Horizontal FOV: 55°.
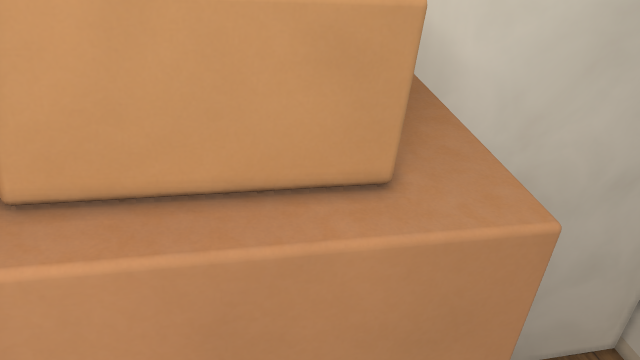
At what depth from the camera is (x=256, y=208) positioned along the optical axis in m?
0.930

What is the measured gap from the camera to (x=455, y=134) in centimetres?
122.1

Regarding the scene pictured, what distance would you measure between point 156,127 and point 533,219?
60.7 centimetres

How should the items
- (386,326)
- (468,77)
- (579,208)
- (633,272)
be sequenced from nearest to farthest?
(386,326) → (468,77) → (579,208) → (633,272)

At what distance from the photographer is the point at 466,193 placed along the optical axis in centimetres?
103.4

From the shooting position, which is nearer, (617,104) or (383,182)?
(383,182)

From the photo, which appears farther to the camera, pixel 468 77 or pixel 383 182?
pixel 468 77

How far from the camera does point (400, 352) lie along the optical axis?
41.20 inches

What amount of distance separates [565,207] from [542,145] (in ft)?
1.060

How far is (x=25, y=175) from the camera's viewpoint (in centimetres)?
84.0

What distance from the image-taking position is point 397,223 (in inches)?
36.90

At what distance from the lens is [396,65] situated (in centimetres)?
90.1

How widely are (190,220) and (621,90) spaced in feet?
5.275

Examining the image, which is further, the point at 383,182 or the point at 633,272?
the point at 633,272

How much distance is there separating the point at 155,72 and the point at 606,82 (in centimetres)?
158.3

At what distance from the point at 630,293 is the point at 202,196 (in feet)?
7.430

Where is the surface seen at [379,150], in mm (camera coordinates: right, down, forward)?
(95, -47, 977)

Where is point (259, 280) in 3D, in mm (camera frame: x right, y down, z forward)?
(-86, 144, 870)

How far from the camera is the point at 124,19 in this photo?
30.02 inches

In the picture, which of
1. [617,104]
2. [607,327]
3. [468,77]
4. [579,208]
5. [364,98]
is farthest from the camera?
[607,327]

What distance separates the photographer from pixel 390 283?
946 mm

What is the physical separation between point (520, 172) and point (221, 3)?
1490 millimetres

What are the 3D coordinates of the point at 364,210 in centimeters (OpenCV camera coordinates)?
(7.0, 4.8, 95.7)
